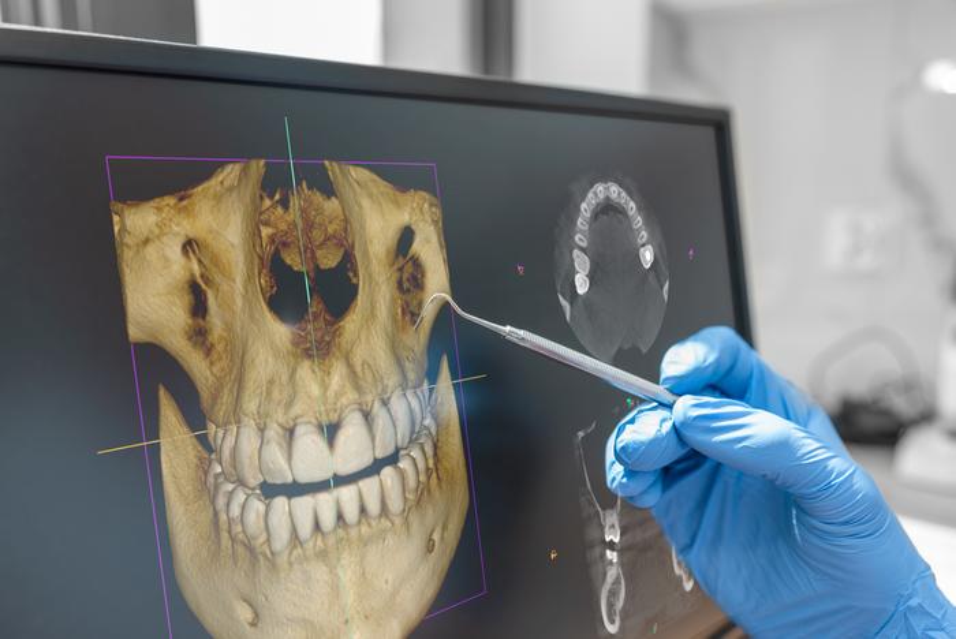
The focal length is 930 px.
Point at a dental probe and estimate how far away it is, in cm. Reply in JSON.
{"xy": [563, 355], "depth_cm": 36.3}
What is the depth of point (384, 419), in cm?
35.5
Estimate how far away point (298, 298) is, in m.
0.335
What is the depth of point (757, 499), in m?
0.454
